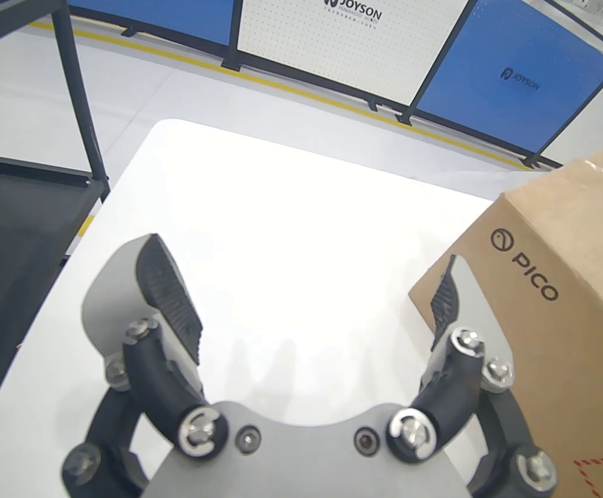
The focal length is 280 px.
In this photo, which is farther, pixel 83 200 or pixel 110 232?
pixel 83 200

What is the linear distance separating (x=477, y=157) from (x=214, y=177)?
2.73 m

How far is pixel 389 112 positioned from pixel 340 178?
2.37m

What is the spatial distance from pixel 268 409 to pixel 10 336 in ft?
1.44

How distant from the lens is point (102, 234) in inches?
10.74

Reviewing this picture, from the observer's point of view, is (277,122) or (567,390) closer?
(567,390)

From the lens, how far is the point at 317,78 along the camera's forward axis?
219.2cm

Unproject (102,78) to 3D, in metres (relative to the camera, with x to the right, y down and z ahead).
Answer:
(-1.141, -0.974, 1.536)

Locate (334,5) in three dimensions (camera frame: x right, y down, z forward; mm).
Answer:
(218, -1668, 1814)

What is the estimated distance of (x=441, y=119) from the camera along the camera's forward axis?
2424mm

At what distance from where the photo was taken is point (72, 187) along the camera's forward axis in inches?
22.94

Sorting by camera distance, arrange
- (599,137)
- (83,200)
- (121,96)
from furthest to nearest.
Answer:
(599,137) → (121,96) → (83,200)

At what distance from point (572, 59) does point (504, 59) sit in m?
0.58

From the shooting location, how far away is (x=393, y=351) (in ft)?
0.94

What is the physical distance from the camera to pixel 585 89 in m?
2.12

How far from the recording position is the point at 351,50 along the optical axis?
2.03 metres

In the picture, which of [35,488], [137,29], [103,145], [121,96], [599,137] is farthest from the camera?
[599,137]

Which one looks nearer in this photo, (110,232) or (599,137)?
(110,232)

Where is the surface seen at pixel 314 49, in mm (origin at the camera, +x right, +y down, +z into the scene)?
(97, -1498, 2039)

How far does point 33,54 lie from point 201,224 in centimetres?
212.5

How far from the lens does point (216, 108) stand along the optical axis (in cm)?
168.0

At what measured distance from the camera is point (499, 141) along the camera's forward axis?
8.435 ft

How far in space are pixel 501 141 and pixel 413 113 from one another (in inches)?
37.69
